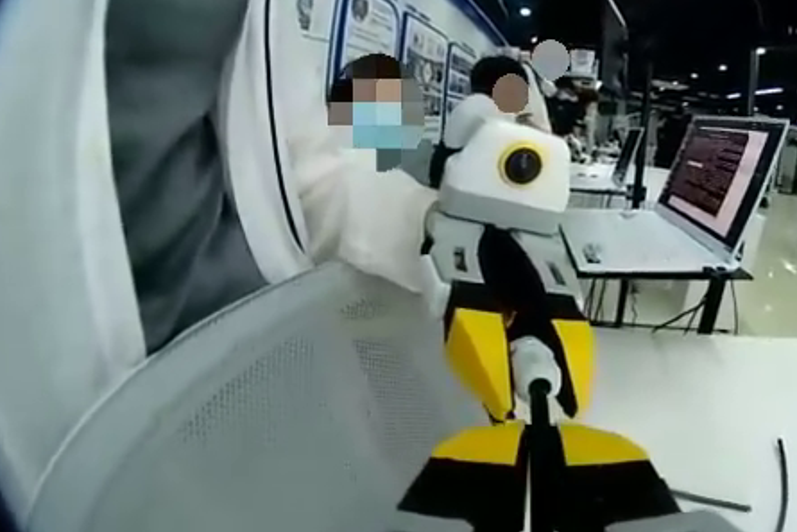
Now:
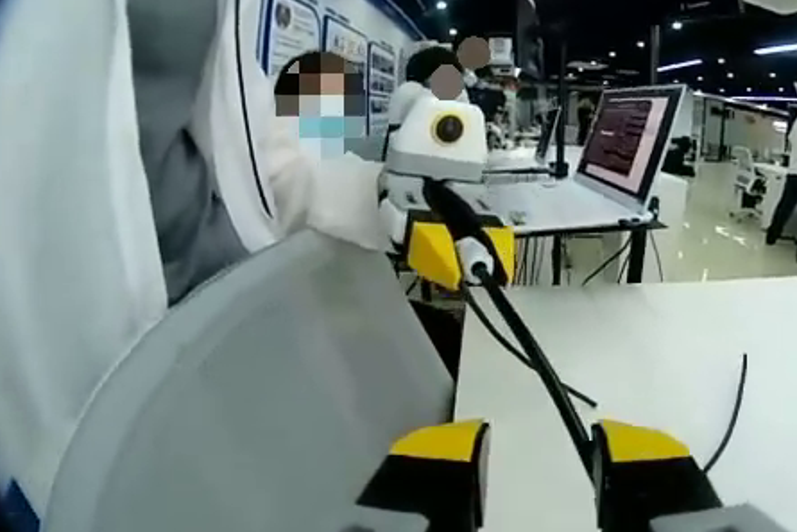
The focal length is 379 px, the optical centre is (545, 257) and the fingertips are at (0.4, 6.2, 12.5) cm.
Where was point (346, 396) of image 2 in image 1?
[366, 456]
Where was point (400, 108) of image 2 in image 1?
[463, 128]
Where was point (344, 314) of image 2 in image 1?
[376, 361]
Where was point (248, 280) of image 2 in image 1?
[249, 326]
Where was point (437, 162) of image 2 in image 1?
[503, 206]
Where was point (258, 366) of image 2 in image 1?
[257, 424]
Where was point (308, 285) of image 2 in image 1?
[332, 329]
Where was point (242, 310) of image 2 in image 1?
[239, 363]
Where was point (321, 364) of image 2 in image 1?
[339, 422]
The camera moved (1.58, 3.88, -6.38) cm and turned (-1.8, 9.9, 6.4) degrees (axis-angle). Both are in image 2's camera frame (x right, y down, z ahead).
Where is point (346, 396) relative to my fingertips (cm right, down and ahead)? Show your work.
In image 1: (366, 456)
Lens distortion: too large to triangulate
Depth by eye: about 27.6 cm
Right of the camera: about -17.0 cm
Down from the camera: about 11.9 cm
Offset = (right, down, depth) - fingertips = (-17.0, 11.9, 27.6) - (0.4, 6.2, 12.5) = (-17.4, 5.7, 15.1) cm
Between the fingers? no
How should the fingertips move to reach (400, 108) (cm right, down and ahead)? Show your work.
In image 1: (463, 128)
Lens distortion: too large to triangulate
Depth by eye: about 25.7 cm
Right of the camera: about -11.0 cm
Down from the camera: about -11.3 cm
Offset = (right, down, depth) - fingertips = (-11.0, -11.3, 25.7) - (0.4, 6.2, 12.5) = (-11.4, -17.5, 13.2) cm
Between the fingers? no
